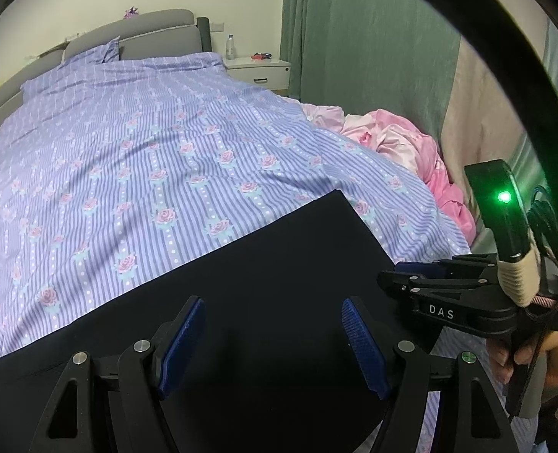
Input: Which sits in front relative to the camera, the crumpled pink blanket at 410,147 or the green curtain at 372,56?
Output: the crumpled pink blanket
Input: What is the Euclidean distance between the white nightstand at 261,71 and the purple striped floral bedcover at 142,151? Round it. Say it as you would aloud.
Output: one hundred forty-six centimetres
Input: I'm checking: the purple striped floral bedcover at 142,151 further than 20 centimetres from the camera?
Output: yes
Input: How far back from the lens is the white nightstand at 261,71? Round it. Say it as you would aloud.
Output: one hundred thirty-nine centimetres
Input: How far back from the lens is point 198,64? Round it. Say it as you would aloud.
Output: eighty-four centimetres
